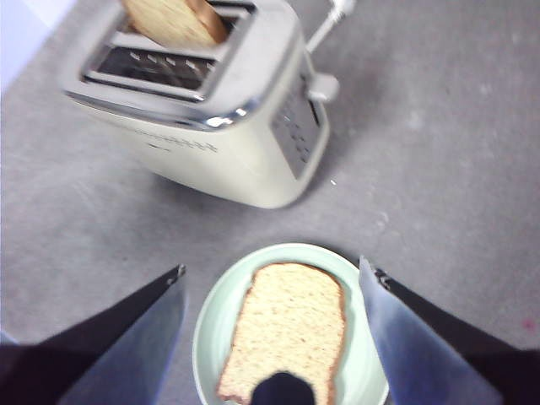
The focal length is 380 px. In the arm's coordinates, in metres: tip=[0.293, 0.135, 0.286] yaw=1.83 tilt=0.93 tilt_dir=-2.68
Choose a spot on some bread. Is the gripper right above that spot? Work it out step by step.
Bread: at (289, 331)
Where the gripper would land: (348, 372)
Offset right in the image: about -0.054 m
Offset up in the image: about 0.037 m
Image right, in the arm's axes = (cos(yaw), sin(yaw)) = (cos(1.83), sin(1.83)) = (-0.256, 0.967)
Image up, in the arm's axes = (-sin(yaw), cos(yaw)) = (-0.967, -0.256)
Move = offset right * image right + offset up * image up = -0.054 * (-0.256, 0.967) + 0.037 * (-0.967, -0.256) = (-0.022, -0.062) m
Target = tip + move = (0.293, 0.135) + (-0.022, -0.062) = (0.271, 0.073) m
Distance to move = sqrt((-0.022)^2 + (-0.062)^2) = 0.066 m
Lined up (within 0.02 m)? 0.066 >= 0.02, so no
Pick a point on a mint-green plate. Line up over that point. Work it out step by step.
Mint-green plate: at (360, 380)
Where the gripper would land: (348, 372)
Offset right in the image: about 0.011 m
Offset up in the image: about -0.006 m
Image right, in the arm's axes = (cos(yaw), sin(yaw)) = (cos(1.83), sin(1.83)) = (-0.256, 0.967)
Image up, in the arm's axes = (-sin(yaw), cos(yaw)) = (-0.967, -0.256)
Move = offset right * image right + offset up * image up = 0.011 * (-0.256, 0.967) + (-0.006) * (-0.967, -0.256) = (0.003, 0.012) m
Target = tip + move = (0.293, 0.135) + (0.003, 0.012) = (0.296, 0.147) m
Distance to move = sqrt(0.003^2 + 0.012^2) = 0.012 m
Lined up before the move (within 0.02 m)? 0.012 < 0.02, so yes
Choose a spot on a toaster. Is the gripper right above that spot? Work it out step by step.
Toaster: at (225, 120)
Where the gripper would land: (348, 372)
Offset right in the image: about -0.069 m
Offset up in the image: about 0.170 m
Image right, in the arm's axes = (cos(yaw), sin(yaw)) = (cos(1.83), sin(1.83)) = (-0.256, 0.967)
Image up, in the arm's axes = (-sin(yaw), cos(yaw)) = (-0.967, -0.256)
Move = offset right * image right + offset up * image up = -0.069 * (-0.256, 0.967) + 0.170 * (-0.967, -0.256) = (-0.147, -0.110) m
Target = tip + move = (0.293, 0.135) + (-0.147, -0.110) = (0.146, 0.025) m
Distance to move = sqrt((-0.147)^2 + (-0.110)^2) = 0.184 m
Lined up (within 0.02 m)? 0.184 >= 0.02, so no
